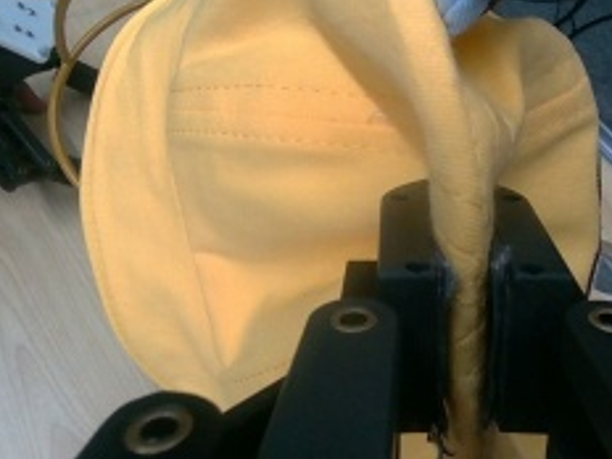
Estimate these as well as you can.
Input: Given 230mm, is point 40,149 nearer the camera than that?
Output: no
Input: Given 200mm, is point 518,257 nearer the camera than that?
Output: yes
Input: Given 70mm, is point 573,85 nearer the camera than that?
Output: no
Input: Given 100mm, is point 484,402 nearer the camera than that?
Output: yes
Input: Given 40mm, is point 441,236 nearer the camera than that?
Output: no
Input: Given 290mm, is point 51,294 nearer the camera than that?
Output: no
Input: From this vantage point, how far off is point 35,9? Tell me briefly.
Output: Somewhere near 400mm.
Input: So how far is point 441,236 from point 573,85? Tell me briefly.
Output: ~79mm
